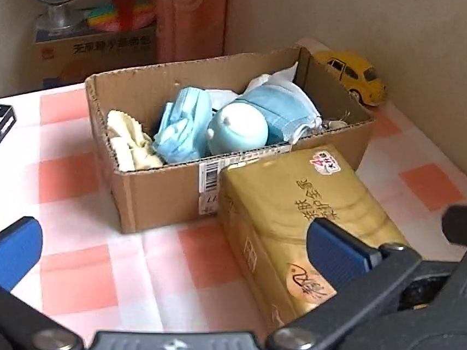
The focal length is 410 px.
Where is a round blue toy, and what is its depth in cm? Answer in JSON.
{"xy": [237, 129], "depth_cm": 29.4}
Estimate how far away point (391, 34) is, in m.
0.44
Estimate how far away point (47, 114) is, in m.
0.44
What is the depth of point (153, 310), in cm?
25.9
